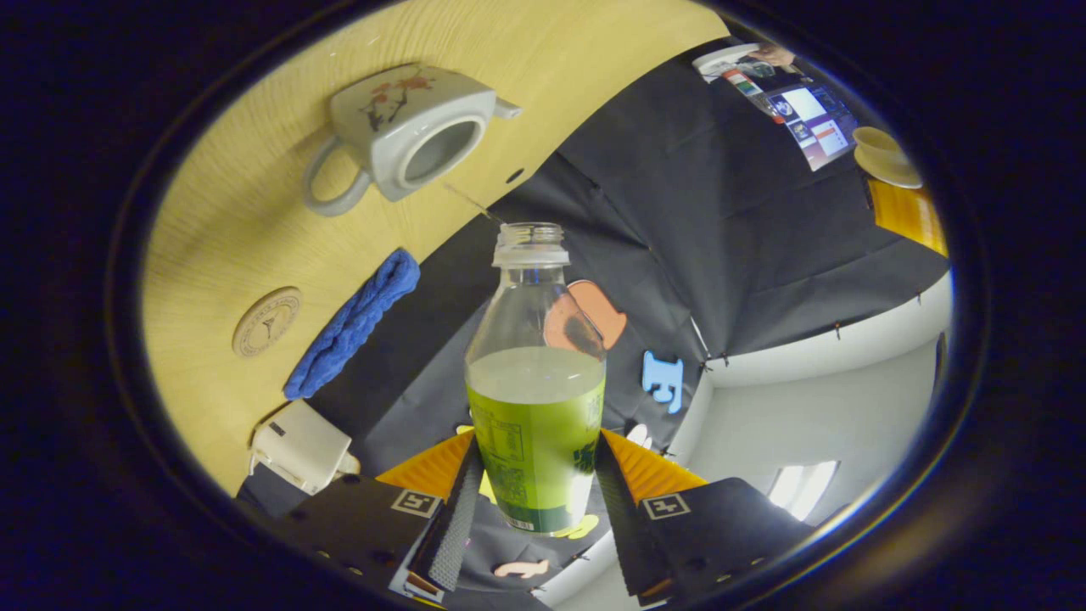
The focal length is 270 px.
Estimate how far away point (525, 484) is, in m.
0.097
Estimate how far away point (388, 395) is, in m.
0.524
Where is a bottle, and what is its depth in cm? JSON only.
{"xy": [537, 355], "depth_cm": 9.5}
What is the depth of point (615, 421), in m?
0.973
